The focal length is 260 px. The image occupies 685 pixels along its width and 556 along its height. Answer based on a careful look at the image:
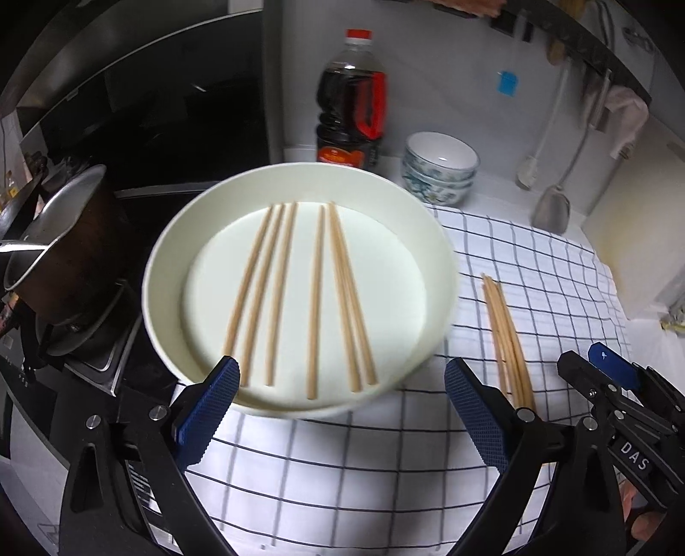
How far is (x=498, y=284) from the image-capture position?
31.2 centimetres

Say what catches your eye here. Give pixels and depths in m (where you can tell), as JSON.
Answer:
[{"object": "dark saucepan", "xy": [64, 265]}, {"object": "wide white bowl", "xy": [171, 257], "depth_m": 0.230}, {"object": "red cap", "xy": [359, 34]}]

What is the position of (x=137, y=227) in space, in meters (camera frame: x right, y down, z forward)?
(-0.353, -0.101, 0.343)

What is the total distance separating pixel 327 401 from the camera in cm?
19.6

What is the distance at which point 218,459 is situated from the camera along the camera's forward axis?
17.1 cm

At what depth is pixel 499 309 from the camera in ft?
0.932

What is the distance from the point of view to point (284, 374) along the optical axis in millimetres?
206

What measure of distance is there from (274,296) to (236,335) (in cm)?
5.4

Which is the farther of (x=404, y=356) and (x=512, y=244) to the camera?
(x=512, y=244)

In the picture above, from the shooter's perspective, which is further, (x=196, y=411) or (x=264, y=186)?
(x=264, y=186)

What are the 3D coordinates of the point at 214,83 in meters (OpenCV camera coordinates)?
(-0.181, -0.286, 0.255)

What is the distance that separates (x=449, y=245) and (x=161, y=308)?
0.887 feet

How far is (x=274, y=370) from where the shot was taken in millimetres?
207

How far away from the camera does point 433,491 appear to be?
0.167 meters

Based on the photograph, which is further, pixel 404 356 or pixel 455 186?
pixel 455 186

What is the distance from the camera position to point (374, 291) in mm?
263

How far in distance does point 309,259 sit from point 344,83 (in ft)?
0.739

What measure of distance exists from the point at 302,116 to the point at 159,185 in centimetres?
30.7
